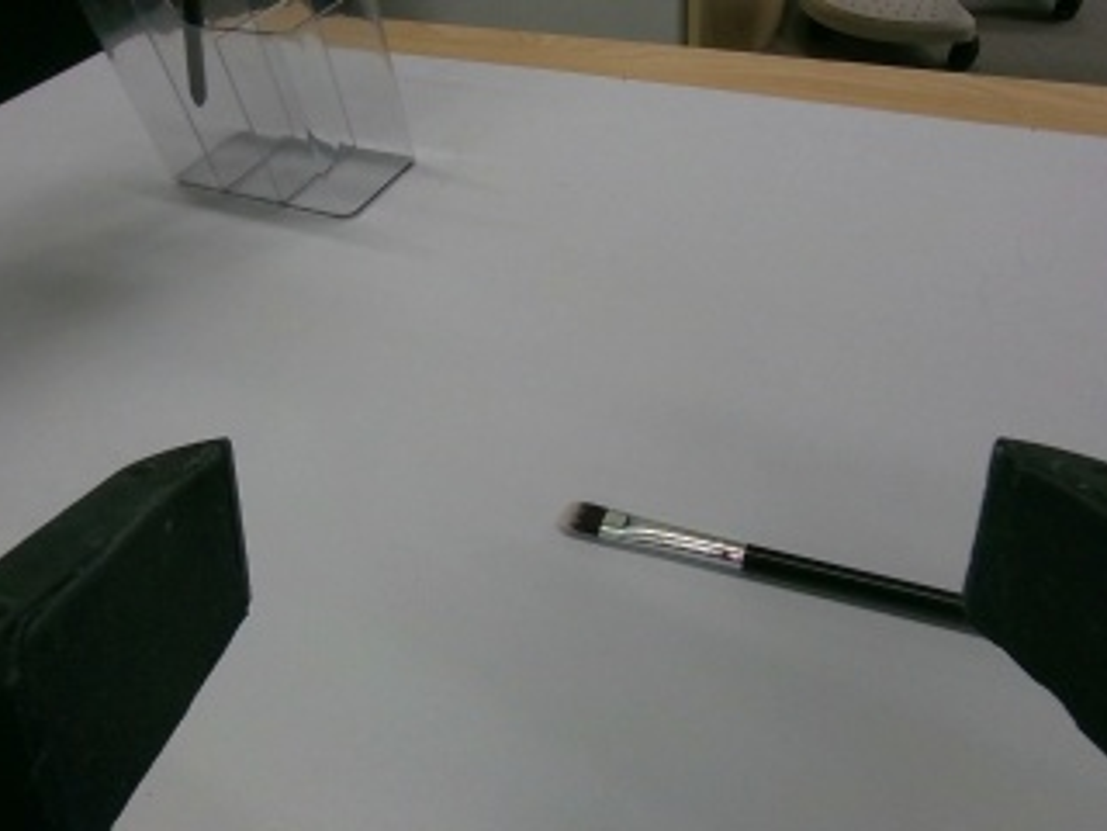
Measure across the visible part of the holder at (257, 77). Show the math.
Real span ≈ 13.5 cm
Edge pixels: (136, 109), (403, 109)
Span in the image = 403 - 136 = 267 px
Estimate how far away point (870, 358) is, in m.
0.253
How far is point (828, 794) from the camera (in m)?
0.165
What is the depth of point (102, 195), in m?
0.402
